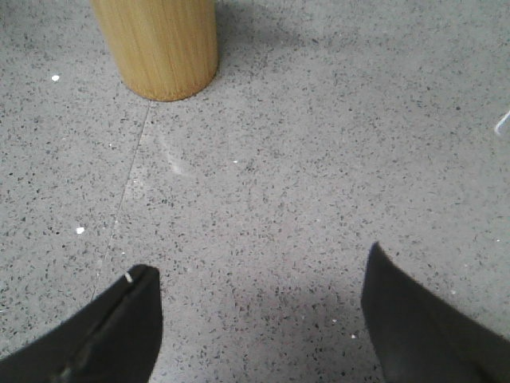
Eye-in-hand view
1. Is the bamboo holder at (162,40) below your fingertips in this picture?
No.
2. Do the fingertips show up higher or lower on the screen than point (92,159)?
In the camera image, the fingertips appear lower than point (92,159).
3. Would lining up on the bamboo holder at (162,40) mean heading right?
no
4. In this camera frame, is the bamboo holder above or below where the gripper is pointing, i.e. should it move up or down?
The answer is up.
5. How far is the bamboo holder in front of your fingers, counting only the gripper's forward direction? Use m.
0.169 metres.
